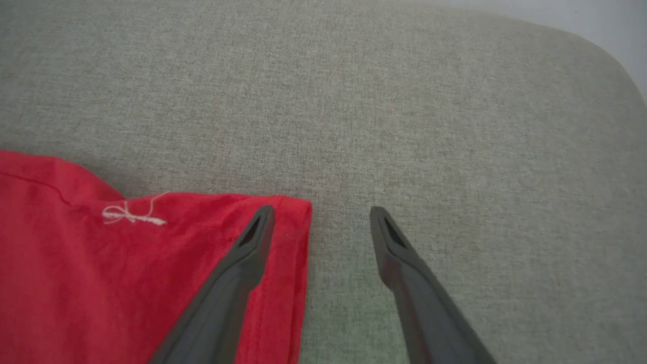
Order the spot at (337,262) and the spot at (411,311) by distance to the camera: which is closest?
The spot at (411,311)
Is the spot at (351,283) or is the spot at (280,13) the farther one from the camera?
The spot at (280,13)
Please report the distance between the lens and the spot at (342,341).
11.5 centimetres
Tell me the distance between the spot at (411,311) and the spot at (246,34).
19.3 centimetres
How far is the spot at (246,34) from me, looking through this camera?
17.5 centimetres
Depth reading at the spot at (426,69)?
18.0 centimetres
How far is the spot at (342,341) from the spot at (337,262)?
3.5 centimetres
